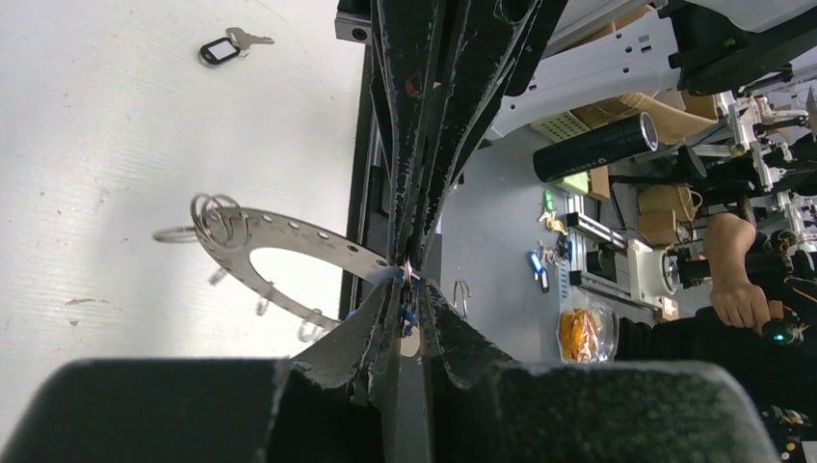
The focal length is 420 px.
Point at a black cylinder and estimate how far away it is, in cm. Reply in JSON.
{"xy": [625, 139], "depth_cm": 71.5}
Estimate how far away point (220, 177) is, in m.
0.408
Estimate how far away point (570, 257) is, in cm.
86.2
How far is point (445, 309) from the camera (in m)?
0.108
